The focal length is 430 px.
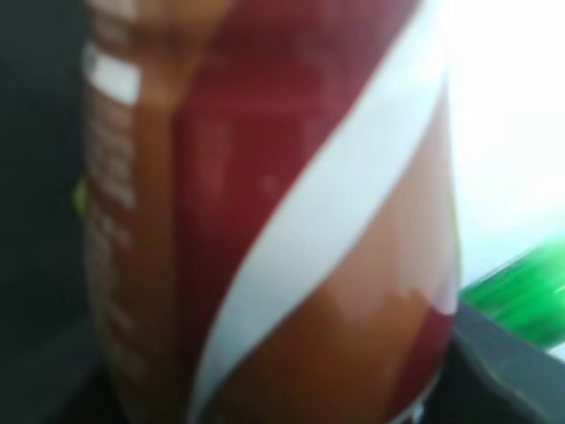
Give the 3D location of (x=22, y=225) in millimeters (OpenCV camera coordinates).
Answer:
(-121, 14, 201)

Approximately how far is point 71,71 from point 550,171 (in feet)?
1.306

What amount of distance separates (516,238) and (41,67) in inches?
15.87

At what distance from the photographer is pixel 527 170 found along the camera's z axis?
1.284ft

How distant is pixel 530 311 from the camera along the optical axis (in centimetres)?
26.9

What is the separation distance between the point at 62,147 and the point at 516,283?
0.954 ft

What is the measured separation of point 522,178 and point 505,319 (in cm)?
16.6

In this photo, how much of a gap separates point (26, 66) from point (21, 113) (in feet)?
0.145

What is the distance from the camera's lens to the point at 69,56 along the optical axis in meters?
0.306

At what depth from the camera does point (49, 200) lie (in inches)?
8.68

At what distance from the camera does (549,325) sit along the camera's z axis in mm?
263

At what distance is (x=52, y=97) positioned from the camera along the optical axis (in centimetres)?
27.4

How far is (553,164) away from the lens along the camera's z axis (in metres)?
0.388

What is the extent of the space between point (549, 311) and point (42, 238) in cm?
28.3

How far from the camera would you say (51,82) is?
28.0 cm

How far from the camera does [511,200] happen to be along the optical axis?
39.4cm

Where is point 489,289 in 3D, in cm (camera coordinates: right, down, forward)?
(13.7, 6.2, 29.1)

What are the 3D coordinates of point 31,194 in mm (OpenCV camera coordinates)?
(-125, -1, 215)
